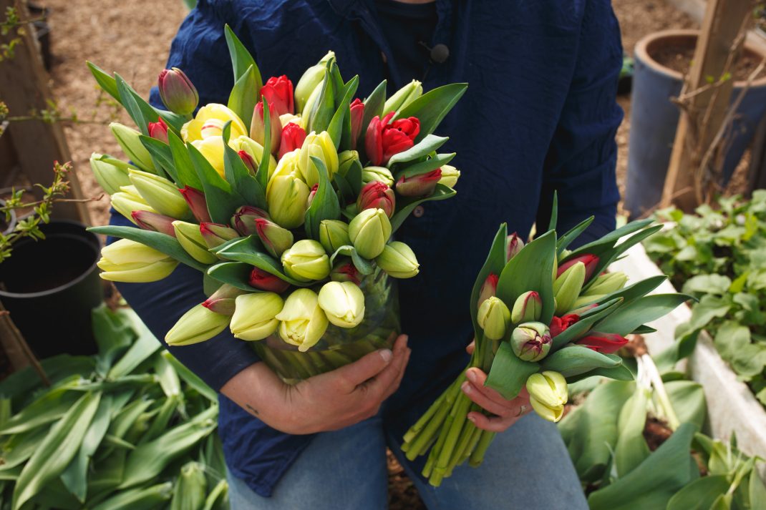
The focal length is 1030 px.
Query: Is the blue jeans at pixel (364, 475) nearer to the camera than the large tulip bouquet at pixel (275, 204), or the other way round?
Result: I'd say the large tulip bouquet.
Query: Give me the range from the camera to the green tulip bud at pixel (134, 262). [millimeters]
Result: Maybe 921mm.
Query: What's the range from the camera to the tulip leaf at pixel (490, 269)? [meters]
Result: It's roughly 0.992m from the lens.
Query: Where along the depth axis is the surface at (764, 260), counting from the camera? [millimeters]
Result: 1687mm from the camera.
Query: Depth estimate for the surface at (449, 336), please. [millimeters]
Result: 1332mm, roughly.
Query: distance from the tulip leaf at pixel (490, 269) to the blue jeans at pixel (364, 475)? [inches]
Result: It's about 16.8in.
